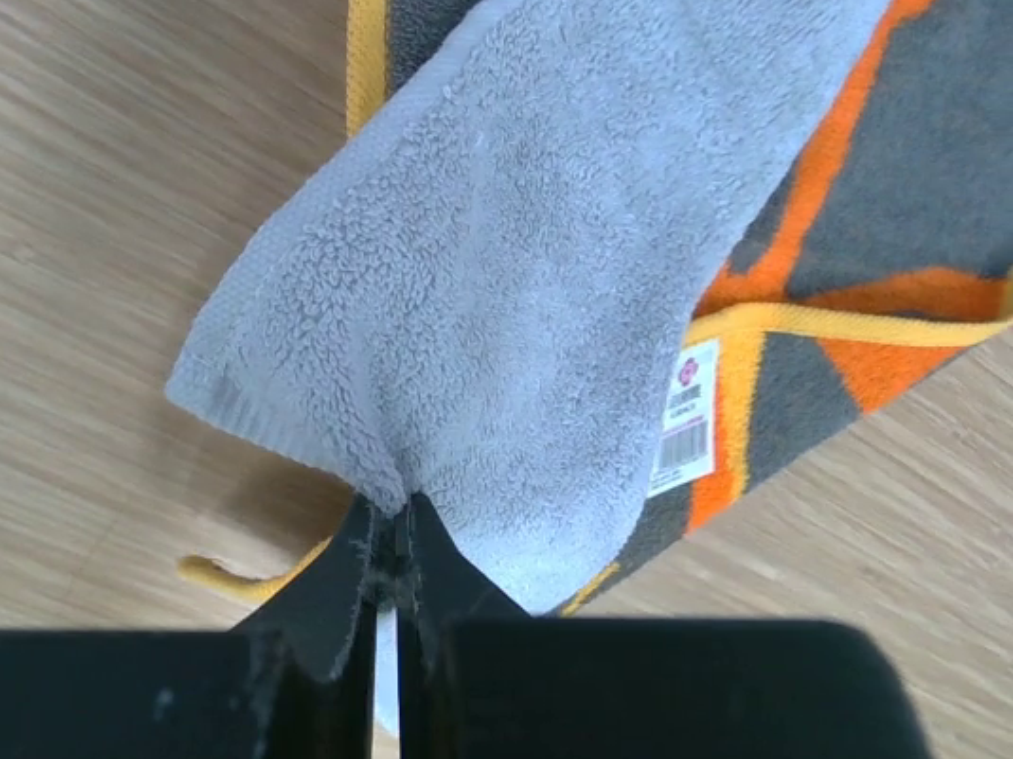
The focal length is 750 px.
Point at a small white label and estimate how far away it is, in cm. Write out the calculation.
Pixel: (684, 458)
Edges: (680, 483), (708, 340)
Size in pixels = √((708 - 680)² + (483 - 340)²) = 146 px
Actual size ≈ 4.5 cm
Depth = focal length × actual size / size in pixels = 750 × 4.5 / 146 = 23.1 cm
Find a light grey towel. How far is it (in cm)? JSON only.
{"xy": [453, 322], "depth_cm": 16.3}
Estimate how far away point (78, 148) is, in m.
0.194
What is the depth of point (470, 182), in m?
0.164
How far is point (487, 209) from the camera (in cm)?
16.8
